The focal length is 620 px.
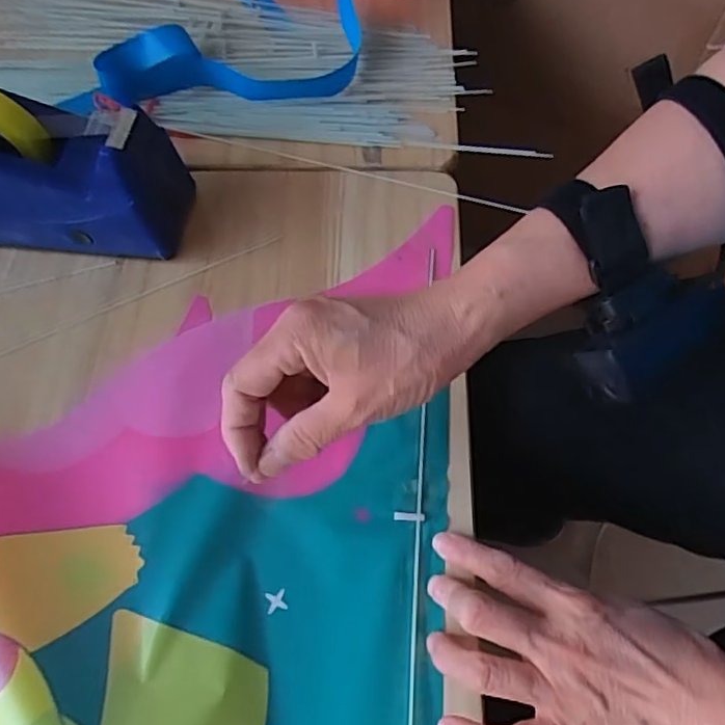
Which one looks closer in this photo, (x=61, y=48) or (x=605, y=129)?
(x=61, y=48)

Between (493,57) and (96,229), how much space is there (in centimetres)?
44.9

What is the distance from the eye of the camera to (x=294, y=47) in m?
0.521

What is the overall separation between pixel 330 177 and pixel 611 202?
26.3 centimetres

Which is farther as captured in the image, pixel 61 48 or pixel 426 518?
pixel 61 48

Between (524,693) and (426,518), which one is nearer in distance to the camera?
(524,693)

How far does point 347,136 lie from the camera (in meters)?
0.479

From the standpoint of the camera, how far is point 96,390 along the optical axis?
0.408m

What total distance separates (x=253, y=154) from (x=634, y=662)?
16.14 inches

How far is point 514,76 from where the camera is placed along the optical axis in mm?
647

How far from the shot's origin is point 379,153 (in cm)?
47.4

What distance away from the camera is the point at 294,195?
0.464 metres

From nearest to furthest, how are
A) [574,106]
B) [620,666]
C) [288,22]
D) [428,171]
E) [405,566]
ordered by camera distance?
[620,666], [405,566], [428,171], [288,22], [574,106]

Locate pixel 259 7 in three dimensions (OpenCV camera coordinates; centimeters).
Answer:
(-9.3, -31.8, 54.2)

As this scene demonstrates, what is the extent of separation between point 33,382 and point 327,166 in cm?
25.3

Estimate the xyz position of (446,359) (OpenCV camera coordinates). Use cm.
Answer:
(3.7, -0.2, 27.3)

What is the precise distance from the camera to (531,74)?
64.4 centimetres

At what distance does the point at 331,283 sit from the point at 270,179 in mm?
104

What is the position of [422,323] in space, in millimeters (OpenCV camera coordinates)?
(27, -18, 274)

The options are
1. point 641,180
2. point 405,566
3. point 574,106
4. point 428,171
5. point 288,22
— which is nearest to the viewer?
point 641,180

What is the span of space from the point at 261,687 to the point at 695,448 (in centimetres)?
27.6

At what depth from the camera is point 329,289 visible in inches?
16.98

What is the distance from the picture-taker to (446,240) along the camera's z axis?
44.1 cm
